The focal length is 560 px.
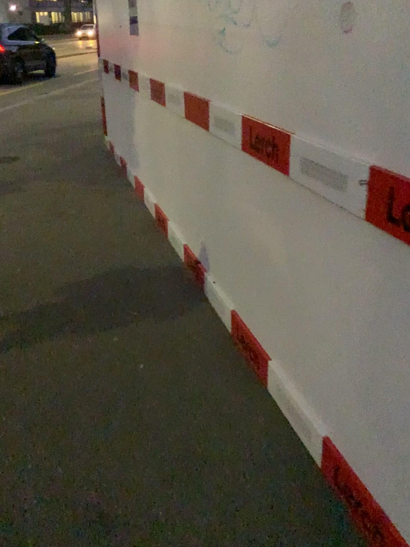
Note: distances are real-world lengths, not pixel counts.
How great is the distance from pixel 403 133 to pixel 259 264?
1151 millimetres

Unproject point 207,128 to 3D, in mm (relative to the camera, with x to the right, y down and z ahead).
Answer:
(13, -750, 2861)

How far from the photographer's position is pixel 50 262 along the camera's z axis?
12.6 feet

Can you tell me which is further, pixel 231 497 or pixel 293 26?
pixel 231 497

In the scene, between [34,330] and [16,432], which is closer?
[16,432]

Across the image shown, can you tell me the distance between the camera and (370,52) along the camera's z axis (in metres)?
1.36

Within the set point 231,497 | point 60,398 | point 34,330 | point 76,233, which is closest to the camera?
point 231,497

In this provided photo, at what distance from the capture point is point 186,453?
6.91ft

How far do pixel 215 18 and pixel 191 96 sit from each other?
0.62 metres

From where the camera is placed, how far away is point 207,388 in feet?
8.12

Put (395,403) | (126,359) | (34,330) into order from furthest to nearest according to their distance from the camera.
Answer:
(34,330)
(126,359)
(395,403)

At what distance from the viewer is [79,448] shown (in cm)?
214

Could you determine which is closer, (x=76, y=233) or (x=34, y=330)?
(x=34, y=330)

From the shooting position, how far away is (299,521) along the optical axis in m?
1.80

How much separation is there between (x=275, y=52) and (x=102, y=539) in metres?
1.71

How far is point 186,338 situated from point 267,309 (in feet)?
2.12

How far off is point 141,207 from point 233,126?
2541 mm

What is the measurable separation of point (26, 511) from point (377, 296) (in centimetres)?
134

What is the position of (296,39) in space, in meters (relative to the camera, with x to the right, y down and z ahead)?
(0.29, -0.74, 1.74)

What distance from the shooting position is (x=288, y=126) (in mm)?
1894

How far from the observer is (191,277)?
3434 mm

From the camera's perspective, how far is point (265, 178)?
2186mm

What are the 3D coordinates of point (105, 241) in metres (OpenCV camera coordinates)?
(-0.75, -0.24, 4.18)
